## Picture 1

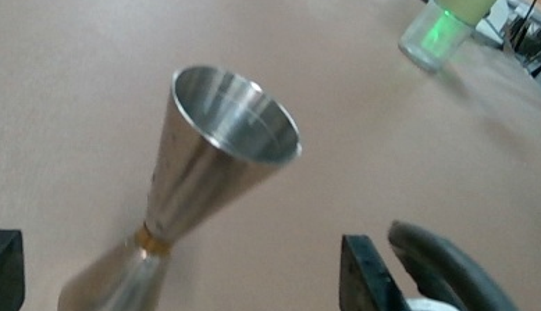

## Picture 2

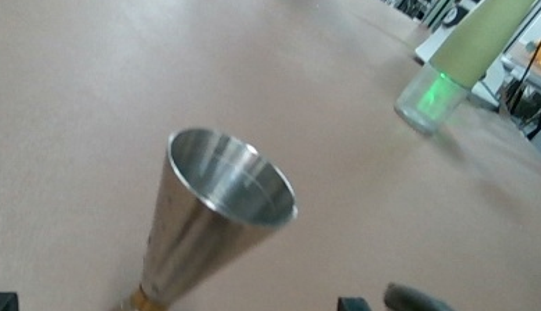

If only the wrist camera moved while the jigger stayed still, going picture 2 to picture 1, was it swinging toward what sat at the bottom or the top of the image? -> The bottom.
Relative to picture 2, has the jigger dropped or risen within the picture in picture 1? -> Risen.
